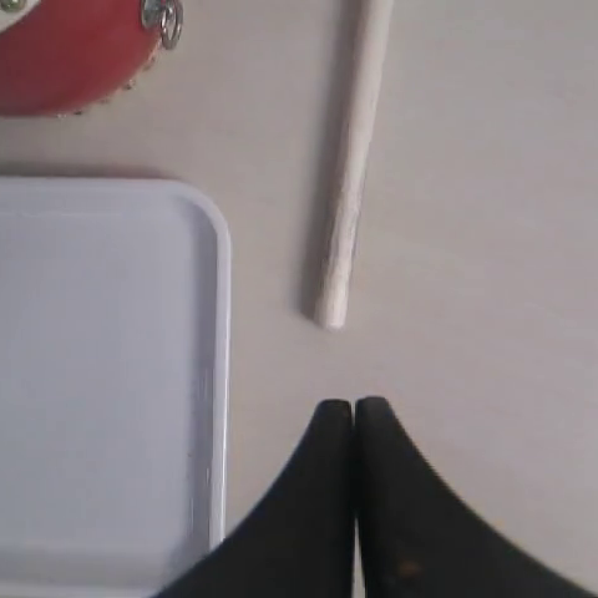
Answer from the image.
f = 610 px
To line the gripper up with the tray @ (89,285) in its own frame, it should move 4.8 inches left and 1.4 inches down.
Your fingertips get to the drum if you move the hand 4.5 inches left, 2.7 inches up and 5.3 inches forward.
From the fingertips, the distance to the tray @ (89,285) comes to 8.6 inches.
